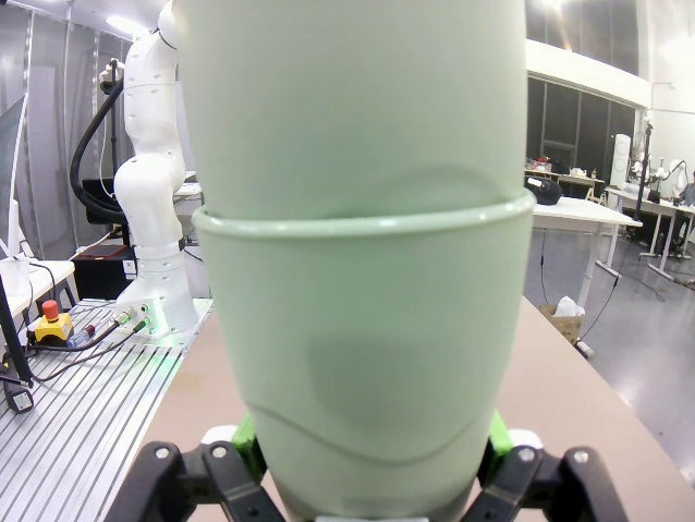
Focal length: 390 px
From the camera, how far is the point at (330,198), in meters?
0.061 m
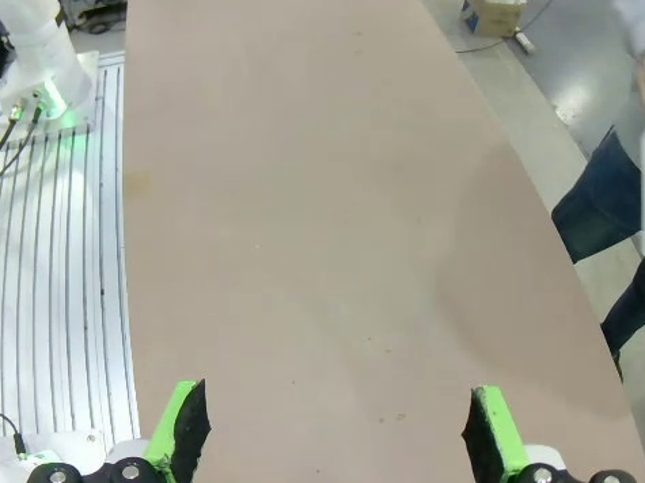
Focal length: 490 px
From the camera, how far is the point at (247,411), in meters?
0.513 m
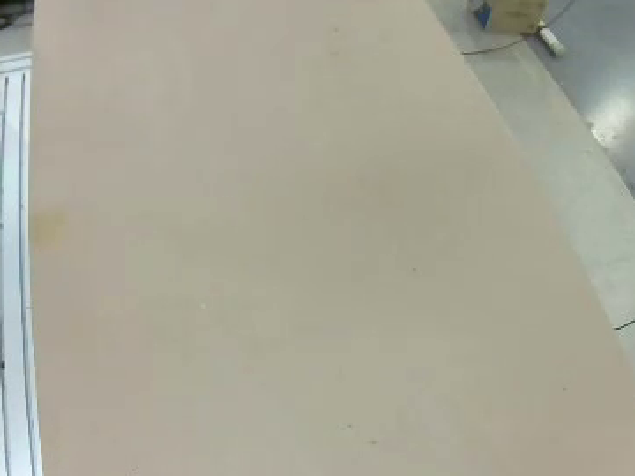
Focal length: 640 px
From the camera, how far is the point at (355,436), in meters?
0.551 m
